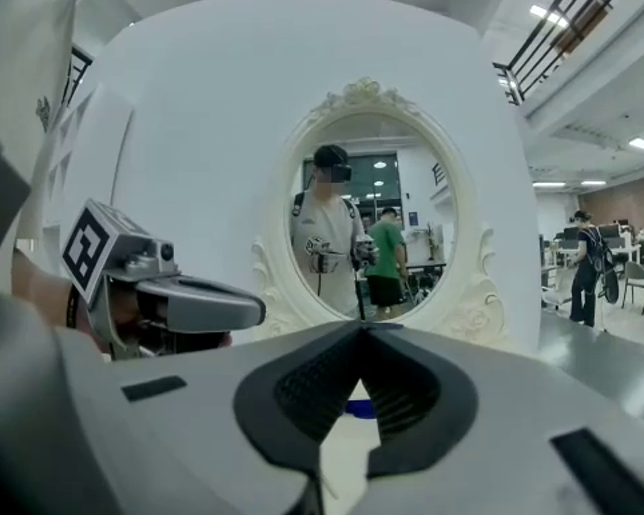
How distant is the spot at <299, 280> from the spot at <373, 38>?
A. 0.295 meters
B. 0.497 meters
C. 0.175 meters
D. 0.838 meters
D.
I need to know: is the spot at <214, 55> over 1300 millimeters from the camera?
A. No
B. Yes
A.
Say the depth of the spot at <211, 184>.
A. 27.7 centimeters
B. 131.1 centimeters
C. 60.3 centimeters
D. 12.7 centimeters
C.
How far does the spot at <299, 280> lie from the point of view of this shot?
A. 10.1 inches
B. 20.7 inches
B.
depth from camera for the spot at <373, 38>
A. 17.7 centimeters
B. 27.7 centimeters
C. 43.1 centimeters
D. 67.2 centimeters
C.
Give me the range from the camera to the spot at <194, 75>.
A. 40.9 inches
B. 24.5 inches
B.
